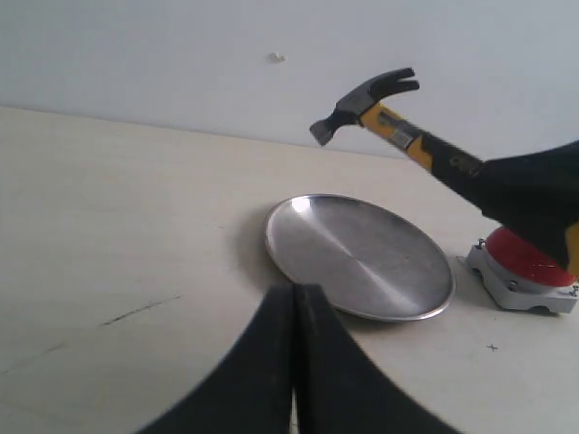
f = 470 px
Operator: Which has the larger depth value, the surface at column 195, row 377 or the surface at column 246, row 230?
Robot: surface at column 246, row 230
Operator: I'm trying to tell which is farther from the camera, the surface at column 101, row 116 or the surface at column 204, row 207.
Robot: surface at column 101, row 116
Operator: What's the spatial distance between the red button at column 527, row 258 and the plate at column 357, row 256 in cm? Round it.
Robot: 17
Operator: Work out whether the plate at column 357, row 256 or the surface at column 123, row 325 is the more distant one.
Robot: plate at column 357, row 256
